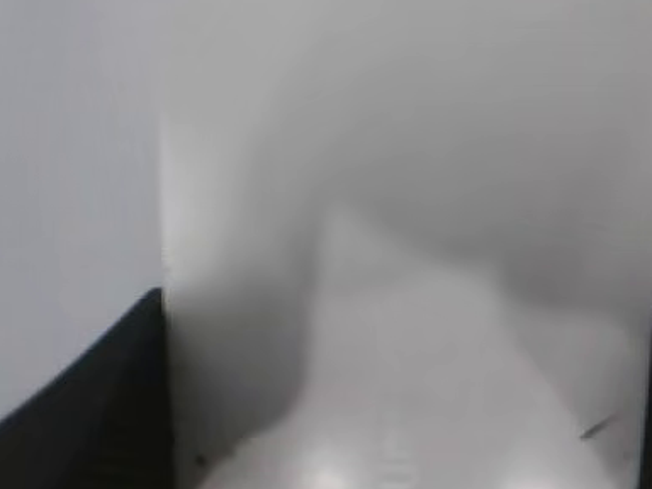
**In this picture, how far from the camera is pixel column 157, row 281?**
14.3 centimeters

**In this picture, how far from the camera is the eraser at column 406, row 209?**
10.1 centimeters

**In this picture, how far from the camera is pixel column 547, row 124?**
9.6 centimeters

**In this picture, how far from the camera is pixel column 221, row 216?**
10.4 centimeters

